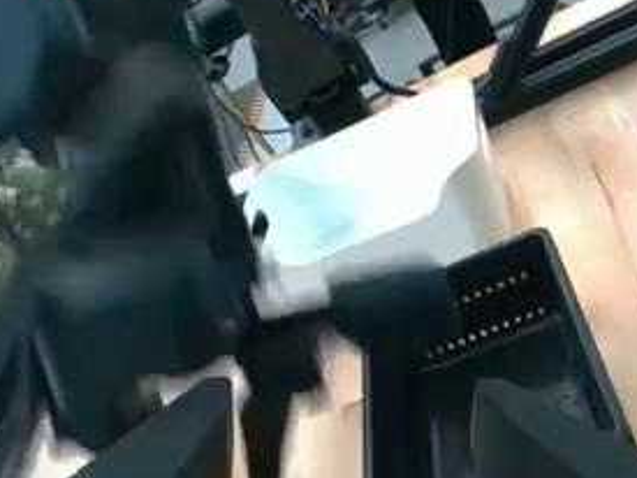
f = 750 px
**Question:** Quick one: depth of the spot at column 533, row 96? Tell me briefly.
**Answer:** About 26.5 in.

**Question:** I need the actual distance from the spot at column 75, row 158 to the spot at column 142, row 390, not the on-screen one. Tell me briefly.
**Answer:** Approximately 2.6 in.

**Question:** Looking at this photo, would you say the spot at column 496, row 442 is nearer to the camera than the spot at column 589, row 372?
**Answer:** yep

